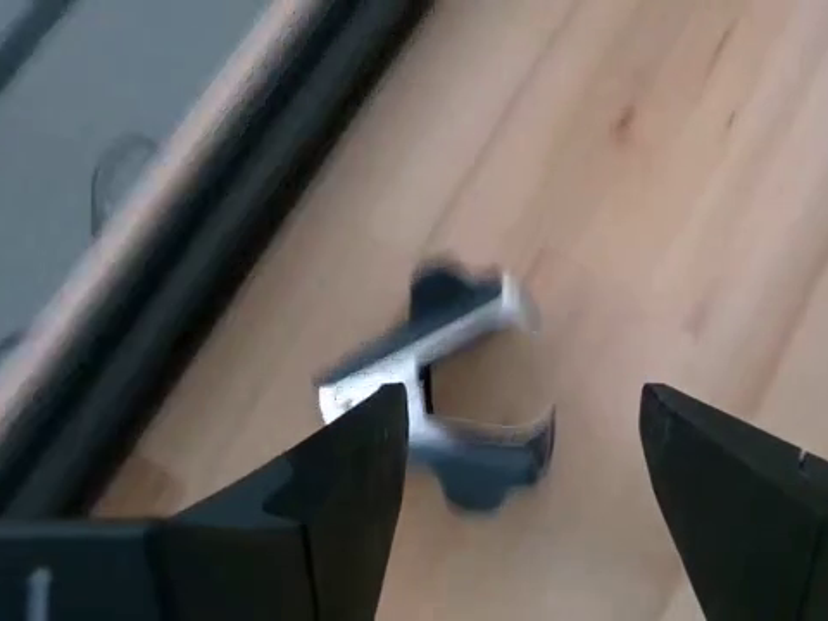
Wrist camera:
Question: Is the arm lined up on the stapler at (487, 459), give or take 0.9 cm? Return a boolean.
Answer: False

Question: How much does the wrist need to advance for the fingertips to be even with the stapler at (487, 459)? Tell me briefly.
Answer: About 1.0 cm.

